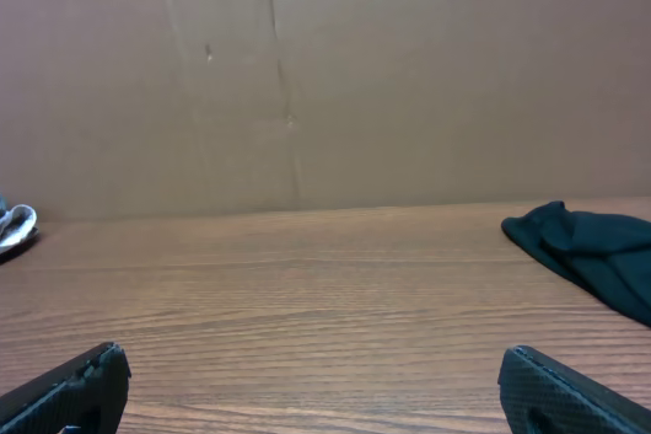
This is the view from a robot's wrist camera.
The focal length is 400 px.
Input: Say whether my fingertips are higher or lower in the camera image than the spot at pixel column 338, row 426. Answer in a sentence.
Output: The fingertips are higher in the camera image.
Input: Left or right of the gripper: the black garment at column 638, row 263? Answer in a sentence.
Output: Compared with the jaws, the black garment at column 638, row 263 is off to the right.
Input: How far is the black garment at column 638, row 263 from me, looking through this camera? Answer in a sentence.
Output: The estimated depth of the black garment at column 638, row 263 from the camera is 14.5 in.
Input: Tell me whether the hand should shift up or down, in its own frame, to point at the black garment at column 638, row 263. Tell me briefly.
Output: It's down.
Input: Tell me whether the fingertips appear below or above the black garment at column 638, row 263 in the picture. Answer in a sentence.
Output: The fingertips appear below the black garment at column 638, row 263 in the picture.
